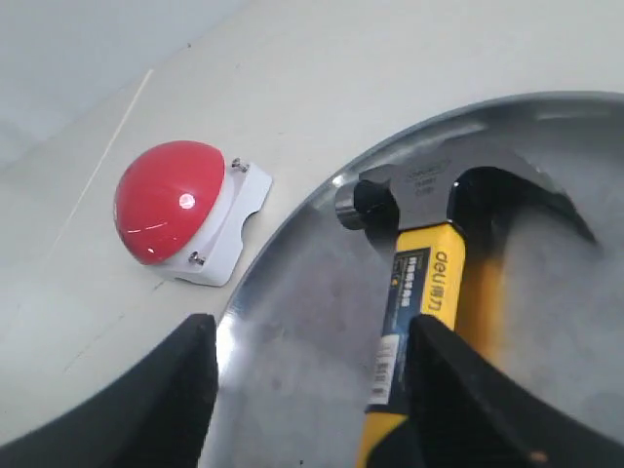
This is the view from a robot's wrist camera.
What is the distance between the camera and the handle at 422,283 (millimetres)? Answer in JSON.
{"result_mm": 161}
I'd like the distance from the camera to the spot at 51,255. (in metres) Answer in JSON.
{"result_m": 0.621}
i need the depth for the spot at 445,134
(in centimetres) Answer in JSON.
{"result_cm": 22.8}
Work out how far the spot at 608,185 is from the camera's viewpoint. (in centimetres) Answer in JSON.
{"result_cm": 16.6}
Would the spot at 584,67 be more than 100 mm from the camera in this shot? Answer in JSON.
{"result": true}
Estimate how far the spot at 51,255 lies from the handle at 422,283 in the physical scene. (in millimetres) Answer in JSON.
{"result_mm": 590}
